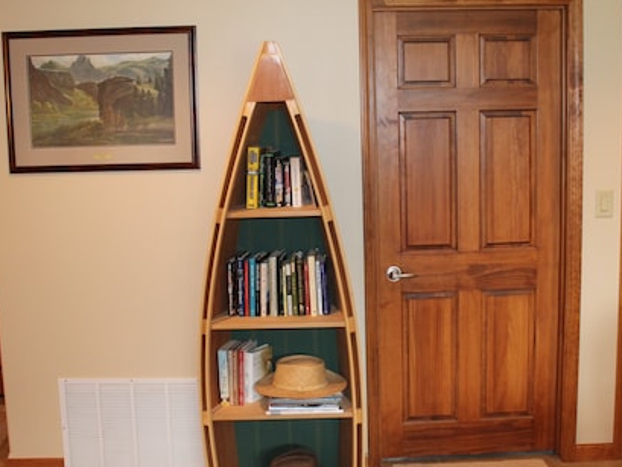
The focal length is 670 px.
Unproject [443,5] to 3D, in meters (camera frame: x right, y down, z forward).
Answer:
(0.56, -0.96, 2.81)

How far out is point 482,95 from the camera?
2.91m

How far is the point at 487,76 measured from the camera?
2.91 m

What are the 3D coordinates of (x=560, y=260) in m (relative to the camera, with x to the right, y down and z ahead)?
(1.12, 0.12, 3.01)

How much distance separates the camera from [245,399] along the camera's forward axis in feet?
9.17

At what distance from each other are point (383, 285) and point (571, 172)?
3.10ft

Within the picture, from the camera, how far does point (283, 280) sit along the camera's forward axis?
2.69 metres

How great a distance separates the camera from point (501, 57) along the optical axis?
2.91 metres

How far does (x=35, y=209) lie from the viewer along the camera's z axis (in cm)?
296

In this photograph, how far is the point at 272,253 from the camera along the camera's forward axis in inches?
112

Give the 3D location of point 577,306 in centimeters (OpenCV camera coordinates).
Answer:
(119, 32, 300)

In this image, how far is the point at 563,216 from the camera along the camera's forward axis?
9.74 feet

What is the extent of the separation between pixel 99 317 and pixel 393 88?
1.64 metres

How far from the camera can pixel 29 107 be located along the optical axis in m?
2.90

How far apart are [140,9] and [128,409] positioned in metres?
1.75

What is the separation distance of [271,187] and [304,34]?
2.27 ft

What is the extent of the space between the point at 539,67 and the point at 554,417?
1592mm

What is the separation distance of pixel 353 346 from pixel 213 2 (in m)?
1.54
